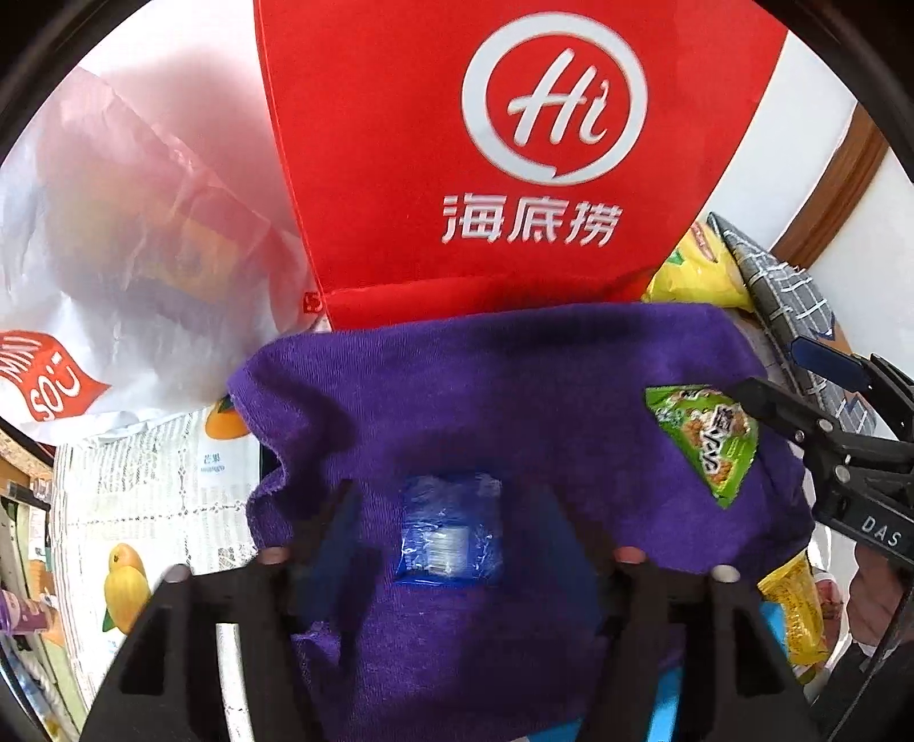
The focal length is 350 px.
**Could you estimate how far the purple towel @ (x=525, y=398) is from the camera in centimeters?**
20.0

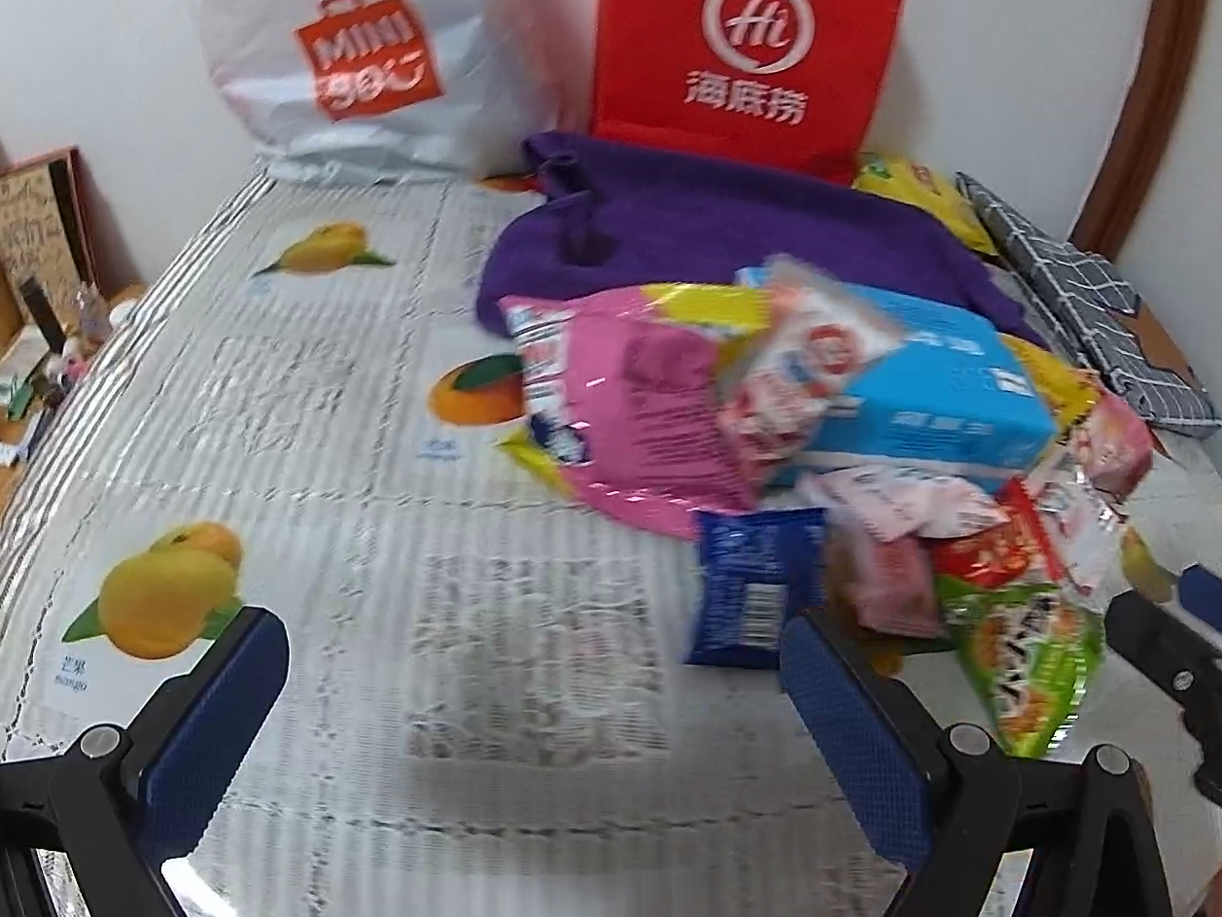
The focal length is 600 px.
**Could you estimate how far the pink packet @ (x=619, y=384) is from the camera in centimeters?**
19.1

